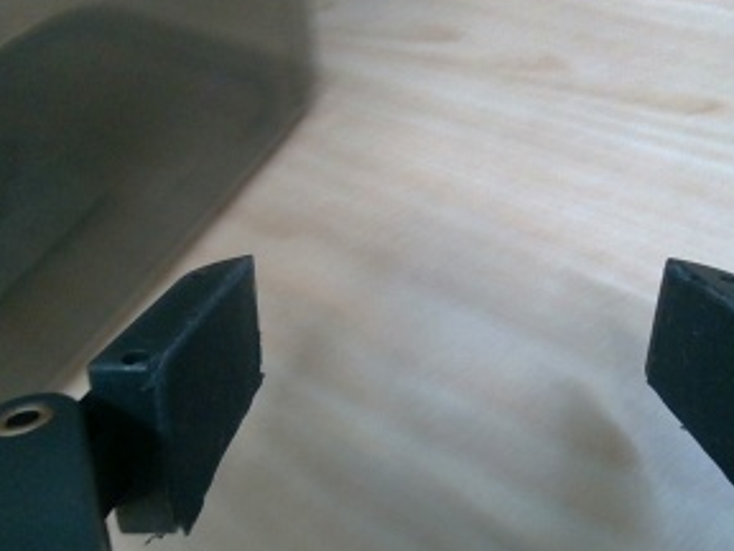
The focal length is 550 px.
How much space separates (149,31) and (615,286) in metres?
0.181

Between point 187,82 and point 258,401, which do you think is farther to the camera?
point 187,82

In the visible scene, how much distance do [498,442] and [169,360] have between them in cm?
6.9

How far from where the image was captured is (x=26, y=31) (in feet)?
0.692

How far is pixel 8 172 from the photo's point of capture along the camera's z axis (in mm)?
170

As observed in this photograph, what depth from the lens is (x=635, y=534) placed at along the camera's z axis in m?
0.098

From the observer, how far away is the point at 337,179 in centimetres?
15.4

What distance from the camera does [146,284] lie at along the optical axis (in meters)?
0.142

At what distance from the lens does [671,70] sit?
0.165 m

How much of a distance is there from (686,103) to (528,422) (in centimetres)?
11.0

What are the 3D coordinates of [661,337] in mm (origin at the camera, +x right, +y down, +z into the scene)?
(50, 11, 90)

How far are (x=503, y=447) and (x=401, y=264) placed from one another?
0.049m

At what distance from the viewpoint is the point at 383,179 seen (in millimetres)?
152

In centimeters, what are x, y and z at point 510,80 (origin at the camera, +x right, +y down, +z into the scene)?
(4.5, -6.1, 16.9)

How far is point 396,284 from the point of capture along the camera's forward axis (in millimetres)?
133

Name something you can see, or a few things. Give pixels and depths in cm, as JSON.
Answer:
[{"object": "box wall", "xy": [52, 154], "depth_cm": 17.2}]

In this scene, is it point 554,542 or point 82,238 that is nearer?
point 554,542
